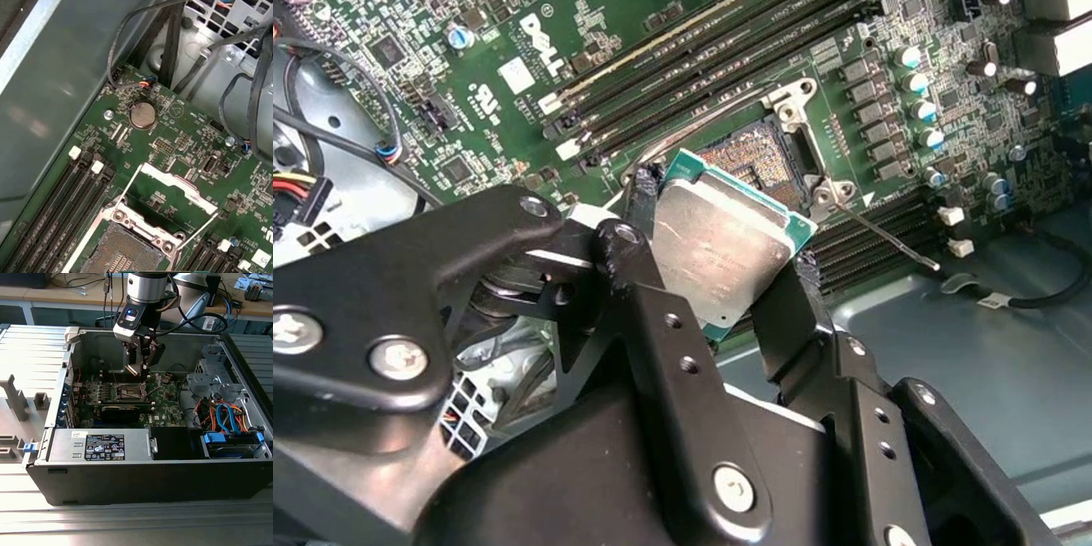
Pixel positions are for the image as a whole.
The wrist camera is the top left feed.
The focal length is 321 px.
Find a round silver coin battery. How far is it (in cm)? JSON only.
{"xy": [142, 115], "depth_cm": 25.6}
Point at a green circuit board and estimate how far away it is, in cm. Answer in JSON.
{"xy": [262, 230], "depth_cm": 26.1}
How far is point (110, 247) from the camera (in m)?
0.257
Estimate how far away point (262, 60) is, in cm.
18.7
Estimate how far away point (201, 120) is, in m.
0.260
